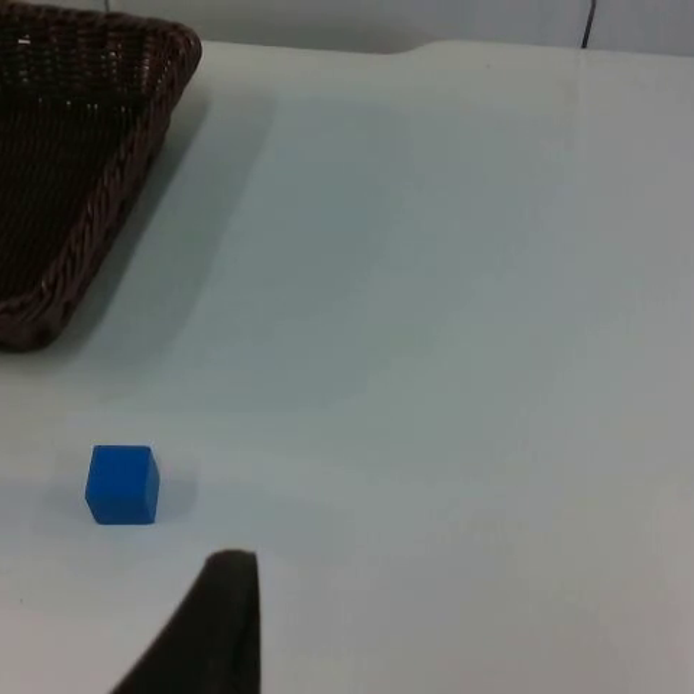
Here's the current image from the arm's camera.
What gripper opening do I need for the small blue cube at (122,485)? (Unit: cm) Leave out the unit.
3.7
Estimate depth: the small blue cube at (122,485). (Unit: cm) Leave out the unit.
43.1
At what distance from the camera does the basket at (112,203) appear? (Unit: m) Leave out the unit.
0.511
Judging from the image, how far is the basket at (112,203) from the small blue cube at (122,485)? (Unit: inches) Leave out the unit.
6.9
